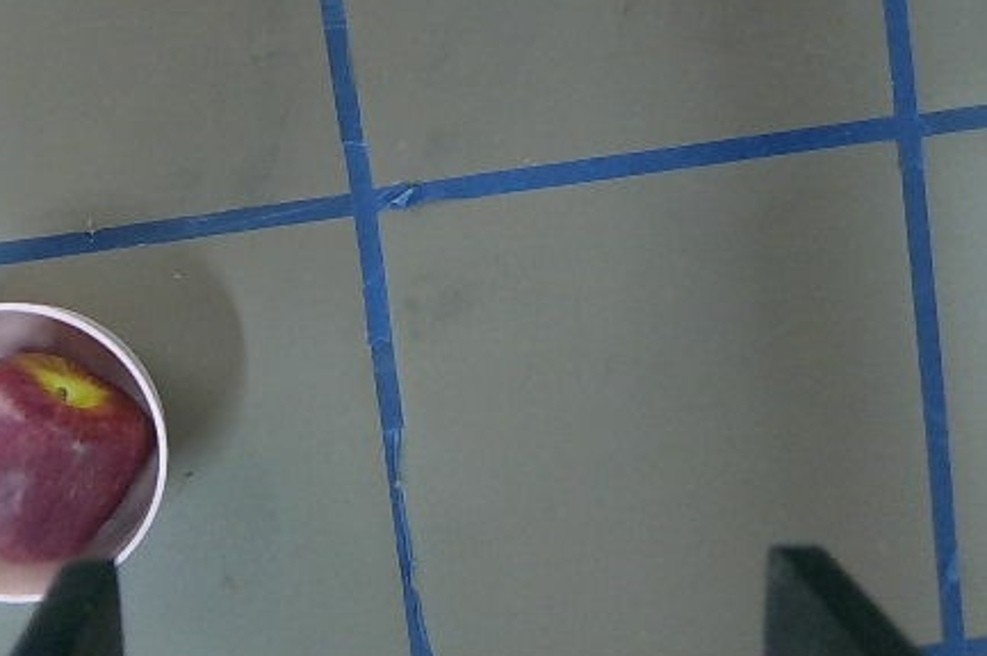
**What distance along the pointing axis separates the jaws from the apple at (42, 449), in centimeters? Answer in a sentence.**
The remaining forward travel before the fingers are even with the apple at (42, 449) is 23.6 cm.

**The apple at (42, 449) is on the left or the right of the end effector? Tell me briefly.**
The apple at (42, 449) is positioned to the gripper's left.

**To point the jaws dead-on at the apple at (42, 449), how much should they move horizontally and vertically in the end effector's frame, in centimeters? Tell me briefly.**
You'd move 13.4 cm left and 6.3 cm down.

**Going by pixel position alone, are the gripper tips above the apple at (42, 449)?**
No.

